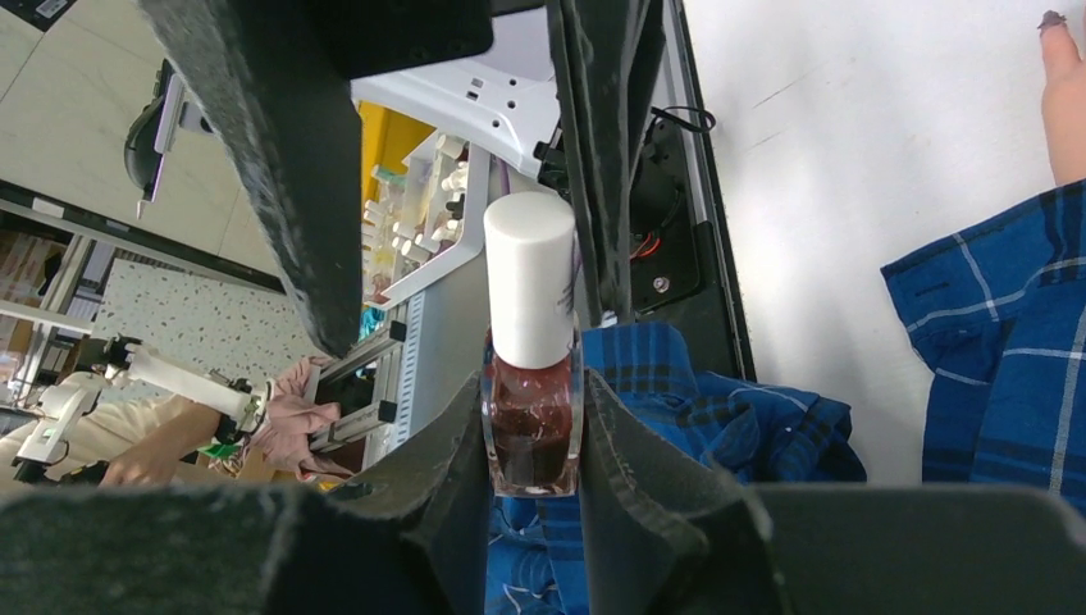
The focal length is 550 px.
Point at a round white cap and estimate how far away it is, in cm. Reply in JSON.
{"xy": [529, 224], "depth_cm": 9.1}
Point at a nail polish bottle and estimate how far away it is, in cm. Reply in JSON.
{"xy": [533, 372], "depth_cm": 10.8}
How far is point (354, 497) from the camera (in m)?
0.07
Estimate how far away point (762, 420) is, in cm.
28.9
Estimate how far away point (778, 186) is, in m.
0.43
